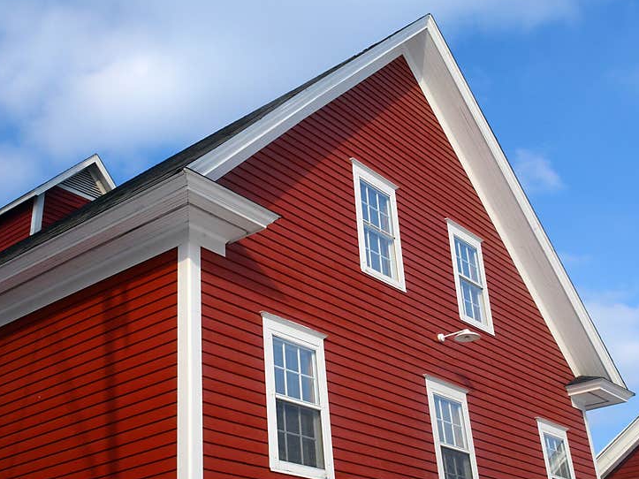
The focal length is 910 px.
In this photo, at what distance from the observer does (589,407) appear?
1731cm

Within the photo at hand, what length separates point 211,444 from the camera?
9.29 m

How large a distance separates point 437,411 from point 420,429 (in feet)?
2.24

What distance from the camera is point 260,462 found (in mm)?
9824

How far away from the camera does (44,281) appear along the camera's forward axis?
37.5 ft

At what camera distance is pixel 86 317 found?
1088 cm

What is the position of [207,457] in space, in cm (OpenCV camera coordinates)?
(-114, 221, 917)

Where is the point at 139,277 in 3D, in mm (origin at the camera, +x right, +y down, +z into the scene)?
(-2091, 435, 10507)

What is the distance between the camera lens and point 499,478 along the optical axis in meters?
13.9

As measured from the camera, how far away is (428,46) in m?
16.2

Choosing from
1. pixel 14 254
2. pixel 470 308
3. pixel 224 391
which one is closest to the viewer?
pixel 224 391

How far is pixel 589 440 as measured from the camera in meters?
16.9

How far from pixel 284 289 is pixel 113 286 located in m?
2.08

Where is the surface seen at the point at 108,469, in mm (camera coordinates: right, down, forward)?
(-2272, 2477, 9703)

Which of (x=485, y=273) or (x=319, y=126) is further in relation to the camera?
(x=485, y=273)

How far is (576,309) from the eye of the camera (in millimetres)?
16843

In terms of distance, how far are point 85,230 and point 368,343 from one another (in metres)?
4.09

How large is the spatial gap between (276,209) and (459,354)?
13.8ft

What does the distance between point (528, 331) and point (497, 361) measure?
1.64 metres

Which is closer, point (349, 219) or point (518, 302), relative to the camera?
point (349, 219)

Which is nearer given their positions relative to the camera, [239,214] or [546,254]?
[239,214]

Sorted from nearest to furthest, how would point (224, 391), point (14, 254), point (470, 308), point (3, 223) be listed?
point (224, 391), point (14, 254), point (470, 308), point (3, 223)

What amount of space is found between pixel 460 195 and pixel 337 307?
16.9 ft
